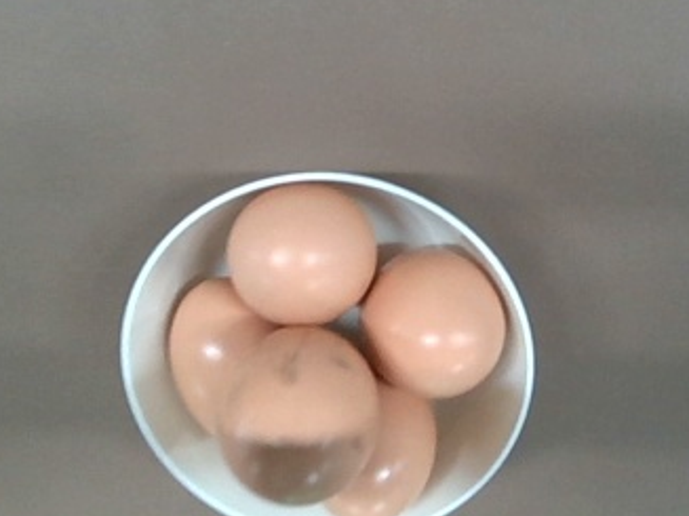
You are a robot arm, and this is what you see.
Please compare the spot at pixel (53, 407) and the spot at pixel (51, 72) and say which is nearer to the camera. the spot at pixel (51, 72)
Where along the depth axis is the spot at pixel (435, 74), counting from the camera? Answer in inches. 9.8 in
How long would a straight line from the spot at pixel (327, 161) to the spot at pixel (154, 213) be? Answer in inches. 2.4 in
How far back from the lens is the spot at pixel (555, 420)? Answer in inches. 11.3 in
Depth to the spot at pixel (327, 161), please. Answer in inches. 10.2 in
camera to the spot at pixel (154, 213) distance pls
Answer in inches. 10.6 in
At what distance from the camera does the spot at pixel (542, 152) appear? Answer in inches. 10.0 in
